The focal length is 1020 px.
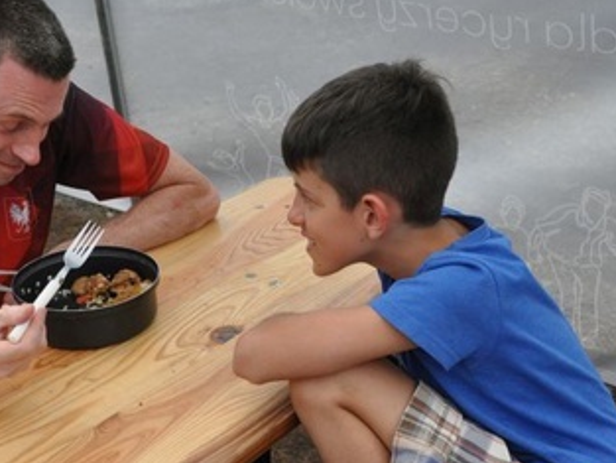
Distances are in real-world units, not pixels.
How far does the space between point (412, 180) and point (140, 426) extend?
0.51 m

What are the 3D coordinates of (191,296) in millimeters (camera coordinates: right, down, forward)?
(-200, 112, 1756)

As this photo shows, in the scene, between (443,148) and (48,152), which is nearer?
(443,148)

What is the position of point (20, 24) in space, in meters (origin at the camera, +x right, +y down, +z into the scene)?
(-0.46, -0.33, 1.62)

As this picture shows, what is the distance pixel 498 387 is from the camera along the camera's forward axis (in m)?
1.40

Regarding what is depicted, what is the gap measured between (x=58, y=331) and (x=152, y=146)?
0.63 meters

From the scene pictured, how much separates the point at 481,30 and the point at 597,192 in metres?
0.54

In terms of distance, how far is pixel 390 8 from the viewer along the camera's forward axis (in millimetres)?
2947

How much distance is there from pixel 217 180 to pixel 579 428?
8.08 ft

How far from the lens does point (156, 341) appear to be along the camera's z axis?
5.29 feet

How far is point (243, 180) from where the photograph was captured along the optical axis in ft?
12.0

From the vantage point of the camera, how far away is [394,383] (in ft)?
4.51

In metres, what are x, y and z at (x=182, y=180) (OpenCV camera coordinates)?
(-0.25, -0.10, 2.06)

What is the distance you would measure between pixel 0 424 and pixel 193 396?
0.27 meters

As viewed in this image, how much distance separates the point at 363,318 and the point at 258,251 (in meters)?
0.61

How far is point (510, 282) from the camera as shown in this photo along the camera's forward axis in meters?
1.40

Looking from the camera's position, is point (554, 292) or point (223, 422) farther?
point (554, 292)

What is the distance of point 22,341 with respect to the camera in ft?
4.48

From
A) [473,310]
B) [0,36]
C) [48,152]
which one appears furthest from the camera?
[48,152]

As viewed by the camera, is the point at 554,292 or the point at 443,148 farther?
the point at 554,292

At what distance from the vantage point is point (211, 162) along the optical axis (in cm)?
371

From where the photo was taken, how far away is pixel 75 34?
3806mm

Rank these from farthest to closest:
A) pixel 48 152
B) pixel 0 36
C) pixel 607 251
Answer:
pixel 607 251
pixel 48 152
pixel 0 36
